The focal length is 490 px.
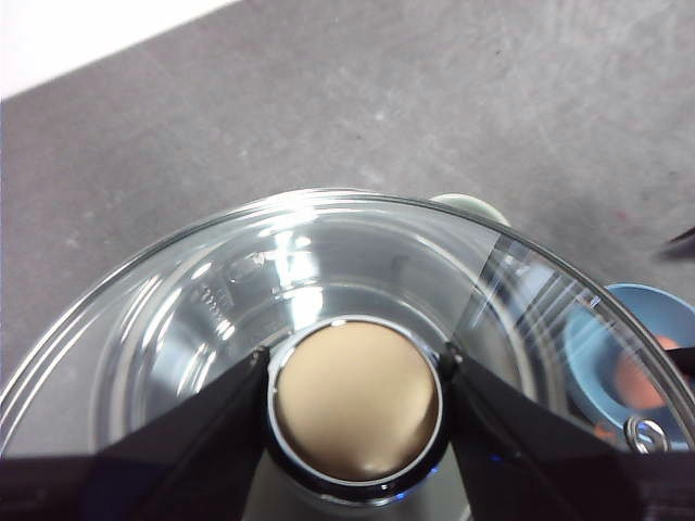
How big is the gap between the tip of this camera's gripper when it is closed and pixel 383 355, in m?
0.025

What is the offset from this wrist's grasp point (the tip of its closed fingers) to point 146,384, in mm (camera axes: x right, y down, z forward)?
(-75, 18, 46)

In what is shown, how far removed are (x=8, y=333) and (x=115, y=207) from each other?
142 millimetres

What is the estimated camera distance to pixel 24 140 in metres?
0.526

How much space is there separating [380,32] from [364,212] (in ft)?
1.626

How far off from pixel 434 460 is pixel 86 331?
0.132m

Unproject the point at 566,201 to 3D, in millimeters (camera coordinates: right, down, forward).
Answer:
(207, -59, 486)

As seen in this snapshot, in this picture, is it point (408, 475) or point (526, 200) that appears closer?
point (408, 475)

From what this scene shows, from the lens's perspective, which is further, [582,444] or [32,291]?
[32,291]

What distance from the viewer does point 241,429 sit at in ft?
0.340

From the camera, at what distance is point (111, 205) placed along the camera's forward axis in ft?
1.571

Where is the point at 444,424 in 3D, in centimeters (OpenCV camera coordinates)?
(1.9, 3.5, 10.6)

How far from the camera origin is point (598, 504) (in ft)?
0.203

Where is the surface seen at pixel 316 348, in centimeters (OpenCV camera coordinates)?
(-0.9, 2.0, 11.1)

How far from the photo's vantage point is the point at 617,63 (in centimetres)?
59.2

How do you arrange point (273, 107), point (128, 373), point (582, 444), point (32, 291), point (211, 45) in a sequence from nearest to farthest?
point (582, 444), point (128, 373), point (32, 291), point (273, 107), point (211, 45)

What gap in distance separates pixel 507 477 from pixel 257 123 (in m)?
0.503

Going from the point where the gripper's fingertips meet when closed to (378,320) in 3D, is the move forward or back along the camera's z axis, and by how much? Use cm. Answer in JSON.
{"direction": "back", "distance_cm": 1.8}

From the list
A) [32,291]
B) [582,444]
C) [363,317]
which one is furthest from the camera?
[32,291]

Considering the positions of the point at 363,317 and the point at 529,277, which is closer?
the point at 363,317

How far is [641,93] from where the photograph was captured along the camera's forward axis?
0.565 meters

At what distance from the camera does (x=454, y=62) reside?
59.0cm

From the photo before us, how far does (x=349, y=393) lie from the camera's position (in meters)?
0.105

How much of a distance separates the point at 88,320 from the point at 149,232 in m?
0.307

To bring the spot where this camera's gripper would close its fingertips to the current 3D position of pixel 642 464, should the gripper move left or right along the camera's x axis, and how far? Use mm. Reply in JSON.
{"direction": "right", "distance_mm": 32}

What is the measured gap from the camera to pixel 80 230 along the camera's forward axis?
466mm

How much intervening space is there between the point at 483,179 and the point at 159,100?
36.6 centimetres
